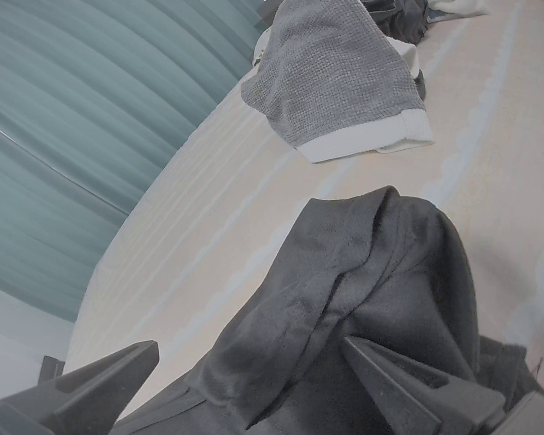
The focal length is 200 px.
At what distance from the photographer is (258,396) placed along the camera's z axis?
3.08 inches

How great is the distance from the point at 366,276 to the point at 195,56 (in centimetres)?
145.2

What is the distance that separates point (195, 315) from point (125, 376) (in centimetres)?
12.9

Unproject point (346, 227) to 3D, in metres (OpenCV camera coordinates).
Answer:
(0.037, 0.004, 0.099)

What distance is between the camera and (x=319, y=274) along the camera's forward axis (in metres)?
0.090

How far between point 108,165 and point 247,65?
3.677ft

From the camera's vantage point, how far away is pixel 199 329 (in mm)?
156

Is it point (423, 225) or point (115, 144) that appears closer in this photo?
point (423, 225)

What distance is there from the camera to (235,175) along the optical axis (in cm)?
28.7

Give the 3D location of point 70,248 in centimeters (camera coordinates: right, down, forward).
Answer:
(-161.2, 20.3, 114.6)

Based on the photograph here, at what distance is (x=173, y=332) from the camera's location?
174 mm

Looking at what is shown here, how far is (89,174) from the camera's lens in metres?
1.030

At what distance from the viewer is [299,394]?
78mm

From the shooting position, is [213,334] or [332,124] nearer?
[213,334]

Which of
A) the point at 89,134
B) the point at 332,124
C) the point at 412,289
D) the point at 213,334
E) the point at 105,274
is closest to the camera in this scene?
the point at 412,289

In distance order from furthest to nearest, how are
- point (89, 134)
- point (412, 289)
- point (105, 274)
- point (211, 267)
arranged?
point (89, 134) > point (105, 274) > point (211, 267) > point (412, 289)

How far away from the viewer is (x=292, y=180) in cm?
19.9

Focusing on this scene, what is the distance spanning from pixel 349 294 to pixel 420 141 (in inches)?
5.00

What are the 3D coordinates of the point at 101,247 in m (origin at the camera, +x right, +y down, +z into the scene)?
(-1.359, 0.210, 1.275)

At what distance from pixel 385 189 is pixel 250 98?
0.189 meters

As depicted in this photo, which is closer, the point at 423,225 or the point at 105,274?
the point at 423,225

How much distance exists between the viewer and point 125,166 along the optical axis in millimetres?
1128

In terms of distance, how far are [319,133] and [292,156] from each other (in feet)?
0.161
